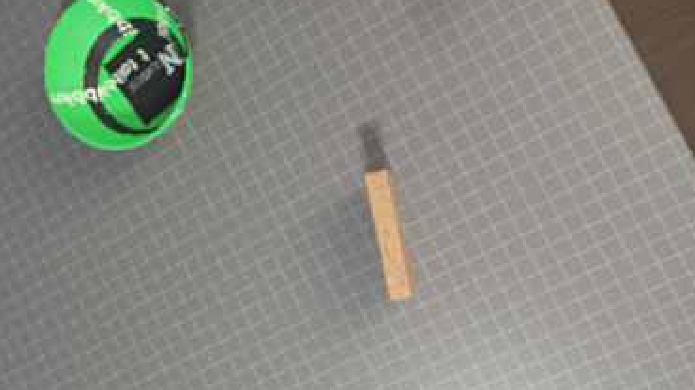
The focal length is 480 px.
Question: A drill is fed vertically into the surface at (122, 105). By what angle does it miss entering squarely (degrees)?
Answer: roughly 0°

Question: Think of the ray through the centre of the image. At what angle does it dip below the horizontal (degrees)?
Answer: roughly 78°

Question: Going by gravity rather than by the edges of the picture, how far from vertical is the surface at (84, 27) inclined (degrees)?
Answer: roughly 28°

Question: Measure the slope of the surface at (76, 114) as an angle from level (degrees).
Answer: roughly 63°

